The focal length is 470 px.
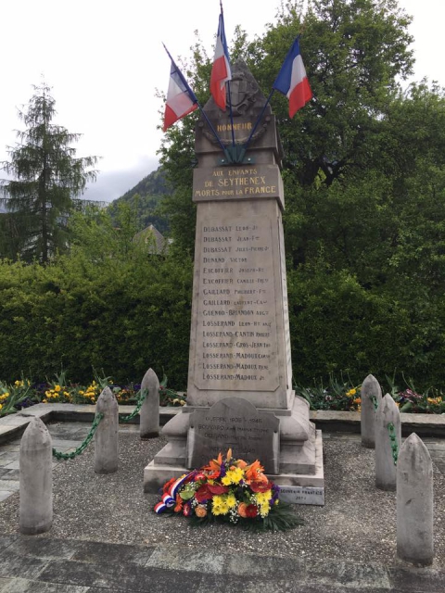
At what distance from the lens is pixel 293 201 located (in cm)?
1405

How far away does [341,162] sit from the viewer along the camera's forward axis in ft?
53.1

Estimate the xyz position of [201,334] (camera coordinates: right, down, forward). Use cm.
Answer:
(-23, 42, 516)

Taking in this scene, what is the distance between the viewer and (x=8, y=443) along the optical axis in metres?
6.68

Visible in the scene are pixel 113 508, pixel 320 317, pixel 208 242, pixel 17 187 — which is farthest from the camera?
pixel 17 187

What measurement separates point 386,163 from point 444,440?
35.3 ft

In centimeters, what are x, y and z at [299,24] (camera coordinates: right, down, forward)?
(252, -887, 1536)

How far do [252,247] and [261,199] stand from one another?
540 mm

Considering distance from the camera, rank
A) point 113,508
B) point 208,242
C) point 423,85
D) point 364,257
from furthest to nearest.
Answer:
point 423,85 → point 364,257 → point 208,242 → point 113,508

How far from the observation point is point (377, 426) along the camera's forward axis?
15.8 ft

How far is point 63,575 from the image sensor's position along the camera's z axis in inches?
129

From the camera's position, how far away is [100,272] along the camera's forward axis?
412 inches

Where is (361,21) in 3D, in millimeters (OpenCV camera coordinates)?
(4461, -8847, 15164)

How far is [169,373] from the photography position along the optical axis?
926cm

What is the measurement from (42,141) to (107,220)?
10.9 m

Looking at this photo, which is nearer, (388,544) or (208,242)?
(388,544)

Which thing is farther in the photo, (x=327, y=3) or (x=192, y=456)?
(x=327, y=3)

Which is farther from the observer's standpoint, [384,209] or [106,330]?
[384,209]

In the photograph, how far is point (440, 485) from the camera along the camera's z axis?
4895mm

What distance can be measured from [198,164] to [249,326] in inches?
76.5

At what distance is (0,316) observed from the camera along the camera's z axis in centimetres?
1027

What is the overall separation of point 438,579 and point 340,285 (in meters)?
5.97

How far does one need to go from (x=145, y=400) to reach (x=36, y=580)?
11.9ft
